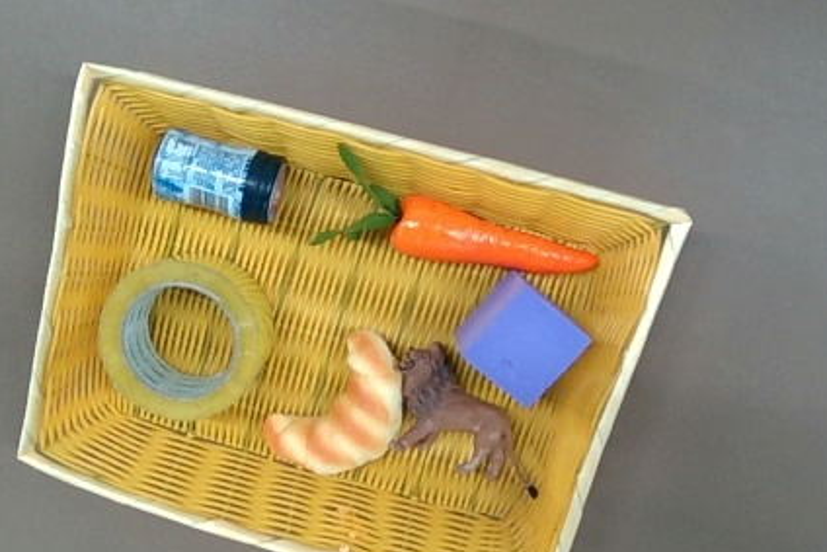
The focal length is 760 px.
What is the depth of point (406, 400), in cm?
54.3
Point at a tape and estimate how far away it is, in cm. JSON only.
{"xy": [149, 383], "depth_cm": 52.7}
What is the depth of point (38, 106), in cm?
53.7
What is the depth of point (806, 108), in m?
0.510
